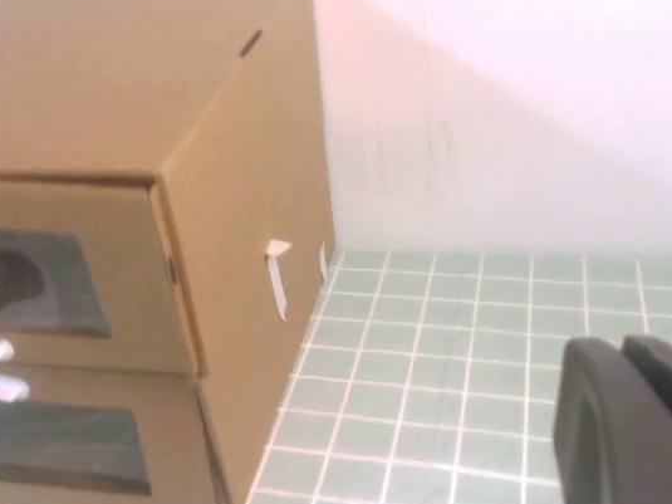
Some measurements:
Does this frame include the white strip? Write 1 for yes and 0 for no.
1
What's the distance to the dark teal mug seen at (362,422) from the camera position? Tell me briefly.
There isn't a dark teal mug in this view.
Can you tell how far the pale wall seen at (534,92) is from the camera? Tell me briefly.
Roughly 67.9 cm from the viewpoint.
